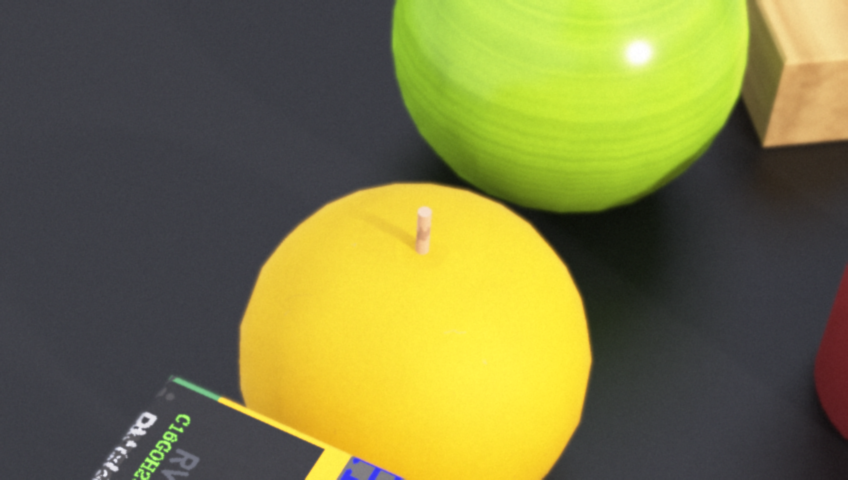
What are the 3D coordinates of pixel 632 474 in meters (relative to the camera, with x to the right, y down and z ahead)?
(0.043, 0.049, 0.383)

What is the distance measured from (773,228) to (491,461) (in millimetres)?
126

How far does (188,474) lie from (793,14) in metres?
0.21

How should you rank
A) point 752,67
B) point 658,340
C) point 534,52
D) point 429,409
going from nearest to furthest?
point 429,409 < point 534,52 < point 658,340 < point 752,67

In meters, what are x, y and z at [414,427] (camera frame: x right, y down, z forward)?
(-0.002, 0.033, 0.329)

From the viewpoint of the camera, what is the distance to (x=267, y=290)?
0.35 metres

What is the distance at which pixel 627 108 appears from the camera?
0.38 metres

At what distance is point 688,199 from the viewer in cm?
43.6

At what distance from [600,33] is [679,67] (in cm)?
1.9

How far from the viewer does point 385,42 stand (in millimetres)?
468

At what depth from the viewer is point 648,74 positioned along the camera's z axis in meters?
0.38

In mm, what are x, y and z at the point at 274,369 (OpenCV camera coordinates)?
(-27, 24, 339)

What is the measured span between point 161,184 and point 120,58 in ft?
0.15

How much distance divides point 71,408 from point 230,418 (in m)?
0.10

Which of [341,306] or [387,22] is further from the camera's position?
[387,22]

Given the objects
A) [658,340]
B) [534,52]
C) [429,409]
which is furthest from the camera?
[658,340]

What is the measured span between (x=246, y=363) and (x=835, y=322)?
0.409ft

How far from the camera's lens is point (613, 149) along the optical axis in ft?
1.28

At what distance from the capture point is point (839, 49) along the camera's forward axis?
1.416 feet

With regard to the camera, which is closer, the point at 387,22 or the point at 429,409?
the point at 429,409

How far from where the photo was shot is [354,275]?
335mm

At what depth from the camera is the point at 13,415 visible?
0.39 m

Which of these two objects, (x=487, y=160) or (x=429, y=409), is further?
(x=487, y=160)
